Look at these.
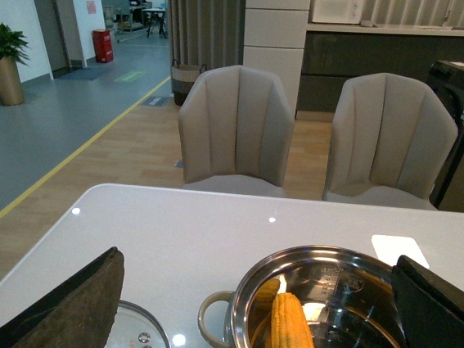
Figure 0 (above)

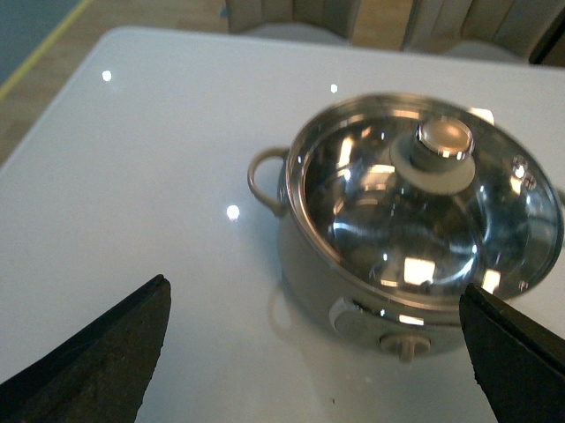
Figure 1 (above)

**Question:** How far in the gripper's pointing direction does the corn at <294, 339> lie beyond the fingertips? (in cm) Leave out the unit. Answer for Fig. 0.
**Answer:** 13.0

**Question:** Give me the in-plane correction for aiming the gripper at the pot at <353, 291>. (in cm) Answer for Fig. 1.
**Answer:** right by 4.2; down by 10.1

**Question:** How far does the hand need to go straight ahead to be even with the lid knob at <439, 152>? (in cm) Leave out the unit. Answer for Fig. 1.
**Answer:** 17.7

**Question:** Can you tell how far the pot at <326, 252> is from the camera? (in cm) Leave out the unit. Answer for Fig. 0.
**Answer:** 41.5

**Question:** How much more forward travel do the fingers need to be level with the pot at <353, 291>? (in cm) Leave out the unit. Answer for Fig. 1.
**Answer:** 11.2

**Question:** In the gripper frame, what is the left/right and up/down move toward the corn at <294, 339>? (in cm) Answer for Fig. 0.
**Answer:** right by 5.8; down by 21.9

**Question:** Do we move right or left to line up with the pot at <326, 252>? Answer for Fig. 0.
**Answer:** right

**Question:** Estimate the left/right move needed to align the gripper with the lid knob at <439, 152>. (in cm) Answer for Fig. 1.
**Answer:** right by 11.0

